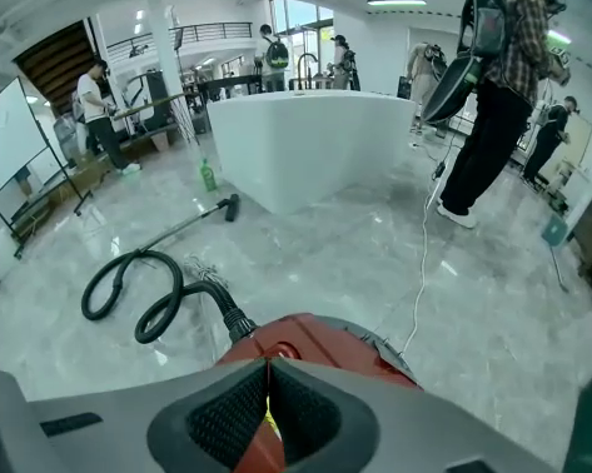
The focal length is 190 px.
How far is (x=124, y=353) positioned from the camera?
0.485 meters

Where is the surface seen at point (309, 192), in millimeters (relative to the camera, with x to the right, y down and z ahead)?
(82, -259, 1114)

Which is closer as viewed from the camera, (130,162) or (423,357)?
(423,357)

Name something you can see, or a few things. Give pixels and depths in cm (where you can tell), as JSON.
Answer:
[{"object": "red vacuum cleaner", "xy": [296, 340]}, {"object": "hose", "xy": [179, 272], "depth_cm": 70.9}, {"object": "white island counter", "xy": [302, 143], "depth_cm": 89.8}]

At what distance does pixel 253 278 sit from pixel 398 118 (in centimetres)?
155.1

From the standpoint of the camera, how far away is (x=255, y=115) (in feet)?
2.606

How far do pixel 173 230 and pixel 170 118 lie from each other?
332.8 cm

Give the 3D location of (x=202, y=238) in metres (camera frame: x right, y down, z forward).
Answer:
(-0.515, 0.001, 0.966)

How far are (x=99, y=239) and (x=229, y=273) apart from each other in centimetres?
120.2

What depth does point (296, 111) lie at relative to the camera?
781 millimetres

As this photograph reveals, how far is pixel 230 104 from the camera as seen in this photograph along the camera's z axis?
904 millimetres

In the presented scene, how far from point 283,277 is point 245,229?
381 millimetres

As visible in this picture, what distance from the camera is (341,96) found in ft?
2.881

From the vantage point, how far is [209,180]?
1334 mm

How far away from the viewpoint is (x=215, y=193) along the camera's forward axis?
1351mm

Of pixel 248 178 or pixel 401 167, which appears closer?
pixel 248 178

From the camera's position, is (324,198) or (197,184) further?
(197,184)

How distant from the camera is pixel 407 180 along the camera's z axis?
4.855 feet
